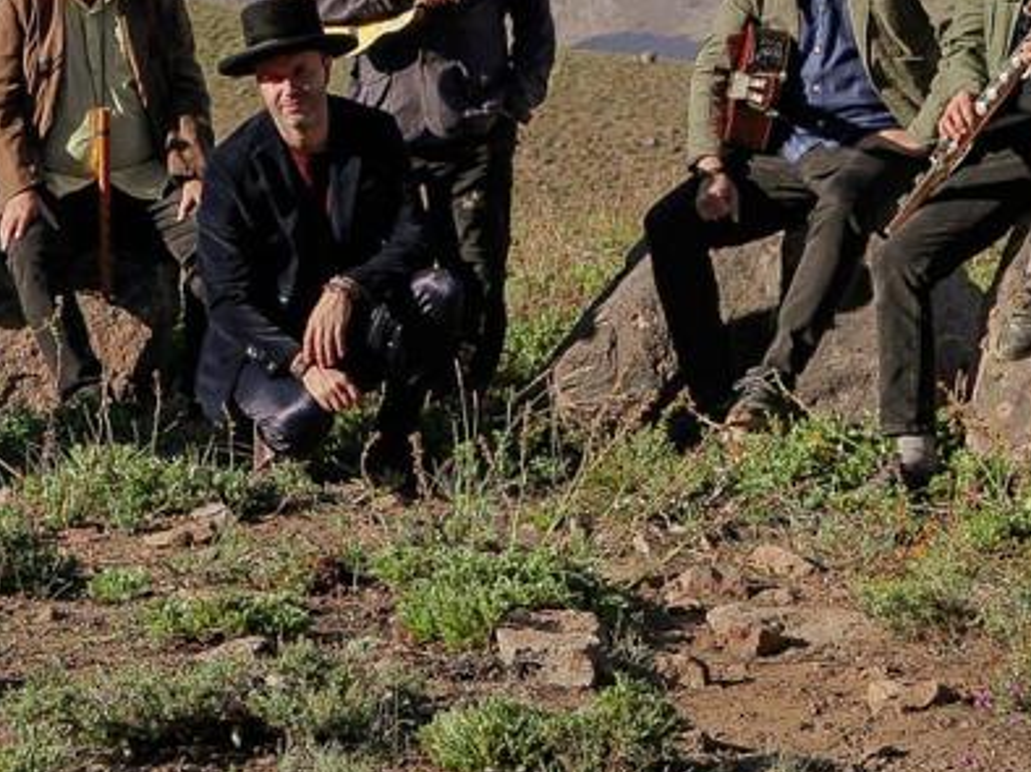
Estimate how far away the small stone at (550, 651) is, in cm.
538.7
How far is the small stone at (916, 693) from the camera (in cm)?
518.4
